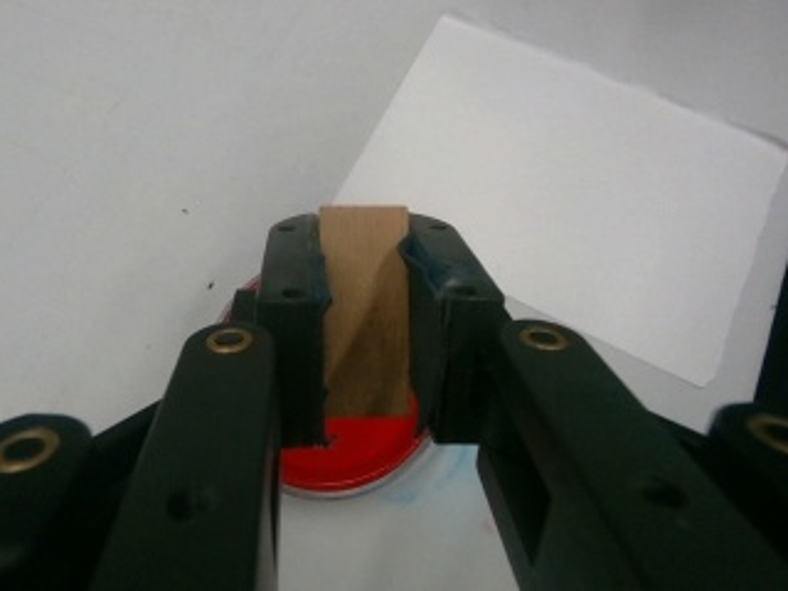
From one end to the other, the paper near (604, 190) is roughly 5.7 inches.
Of the paper near (604, 190) and the small pale wooden block near (360, 230), nearest the camera position is the small pale wooden block.
